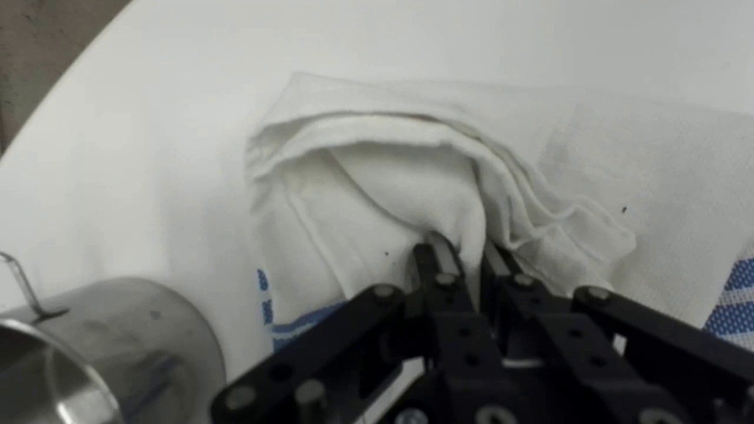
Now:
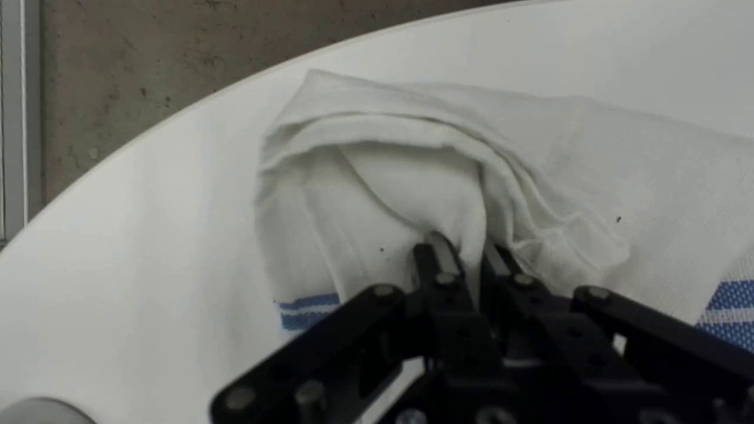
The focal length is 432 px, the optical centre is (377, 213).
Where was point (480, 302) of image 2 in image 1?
on the gripper
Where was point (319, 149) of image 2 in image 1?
moved
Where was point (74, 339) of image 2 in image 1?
[118, 236]
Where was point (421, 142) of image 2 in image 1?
moved
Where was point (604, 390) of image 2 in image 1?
on the gripper
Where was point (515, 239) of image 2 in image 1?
moved
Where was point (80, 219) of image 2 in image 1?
[109, 89]
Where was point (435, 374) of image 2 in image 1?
on the gripper
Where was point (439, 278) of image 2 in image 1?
on the gripper
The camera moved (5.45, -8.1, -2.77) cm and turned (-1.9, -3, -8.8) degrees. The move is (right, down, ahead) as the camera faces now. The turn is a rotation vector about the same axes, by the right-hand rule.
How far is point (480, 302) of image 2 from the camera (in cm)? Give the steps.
Same point in image 1: it moves with the camera, so can't triangulate
Estimated depth ~ 14.9 cm
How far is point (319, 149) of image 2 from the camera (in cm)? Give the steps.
Same point in image 1: it moved, so can't triangulate
Estimated depth ~ 16.9 cm
